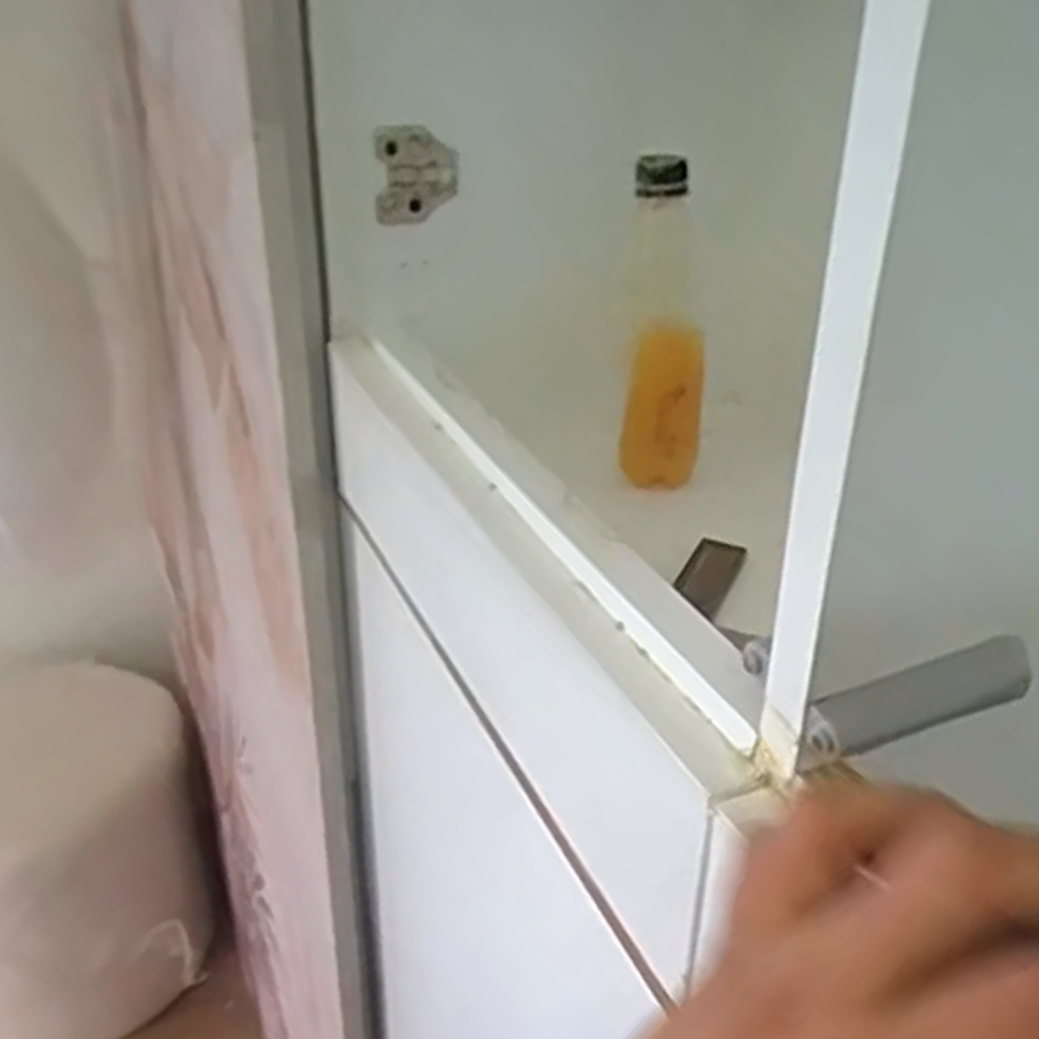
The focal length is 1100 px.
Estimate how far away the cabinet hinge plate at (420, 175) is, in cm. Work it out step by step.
Edges: (415, 125), (415, 223)
True size ≈ 5.8 cm
Apparent size = 223 - 125 = 98 px
Depth = focal length × true size / apparent size = 1100 × 5.8 / 98 = 65.1 cm
